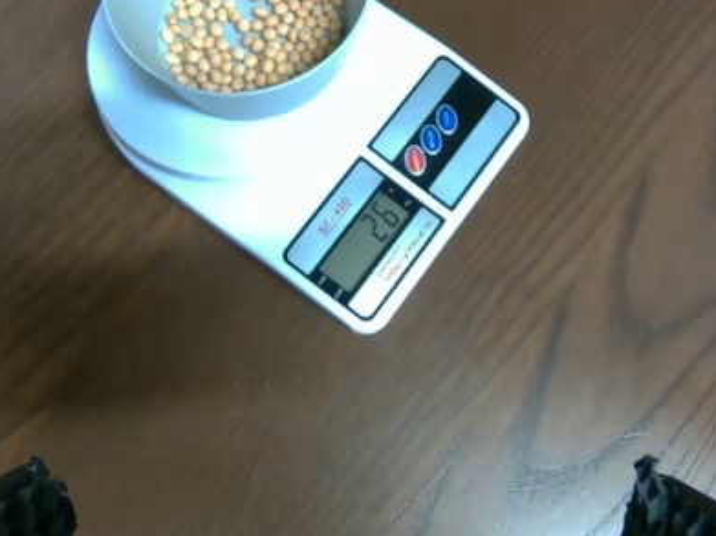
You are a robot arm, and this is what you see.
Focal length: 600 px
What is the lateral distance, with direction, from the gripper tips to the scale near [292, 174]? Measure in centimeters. 2.9 centimetres left
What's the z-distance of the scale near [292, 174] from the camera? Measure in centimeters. 30.1 centimetres
